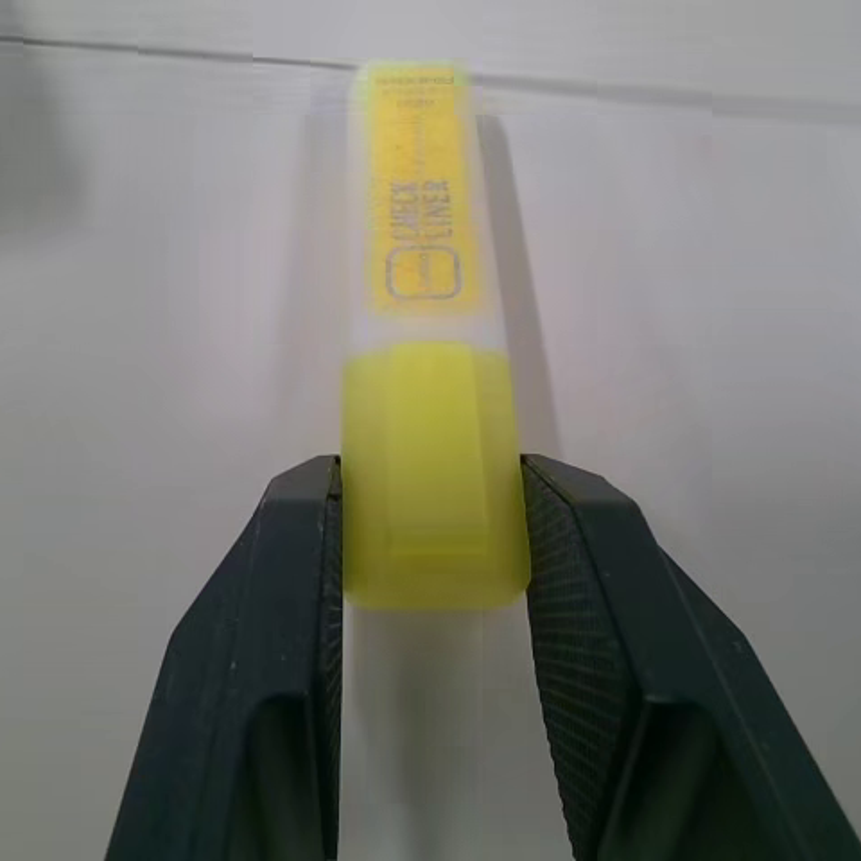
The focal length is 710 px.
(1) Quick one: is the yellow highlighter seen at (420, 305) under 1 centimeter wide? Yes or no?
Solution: no
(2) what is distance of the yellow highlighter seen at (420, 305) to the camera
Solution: 0.102 meters
